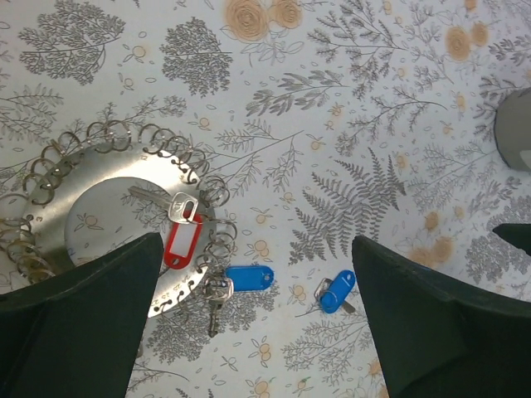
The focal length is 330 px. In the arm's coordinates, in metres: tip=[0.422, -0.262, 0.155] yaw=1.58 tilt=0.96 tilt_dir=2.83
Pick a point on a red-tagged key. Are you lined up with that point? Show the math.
Red-tagged key: pixel (179, 248)
Where the gripper would land, going straight down: (195, 225)
Offset right in the picture ≈ -0.012 m
Offset up in the picture ≈ -0.019 m
Picture right, in the arm's axes = (cos(yaw), sin(yaw)) = (cos(1.58), sin(1.58)) = (-0.009, 1.000)
Picture up, in the arm's axes = (-sin(yaw), cos(yaw)) = (-1.000, -0.009)
Move = offset right · picture right + offset up · picture up = -0.012 · (-0.009, 1.000) + (-0.019) · (-1.000, -0.009) = (0.019, -0.012) m
New position = tip + move = (0.422, -0.262) + (0.019, -0.012) = (0.441, -0.274) m
Distance to move = √(0.019² + (-0.012)²) = 0.022 m
Lined up (within 0.02 m)? 0.022 ≥ 0.02, so no
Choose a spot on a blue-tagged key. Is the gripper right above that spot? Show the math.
Blue-tagged key: pixel (250, 278)
Where the gripper would land, going straight down: (195, 225)
Offset right in the picture ≈ 0.050 m
Offset up in the picture ≈ -0.048 m
Picture right, in the arm's axes = (cos(yaw), sin(yaw)) = (cos(1.58), sin(1.58)) = (-0.009, 1.000)
Picture up, in the arm's axes = (-sin(yaw), cos(yaw)) = (-1.000, -0.009)
Move = offset right · picture right + offset up · picture up = 0.050 · (-0.009, 1.000) + (-0.048) · (-1.000, -0.009) = (0.048, 0.050) m
New position = tip + move = (0.422, -0.262) + (0.048, 0.050) = (0.470, -0.212) m
Distance to move = √(0.048² + 0.050²) = 0.069 m
Lined up (within 0.02 m)? 0.069 ≥ 0.02, so no
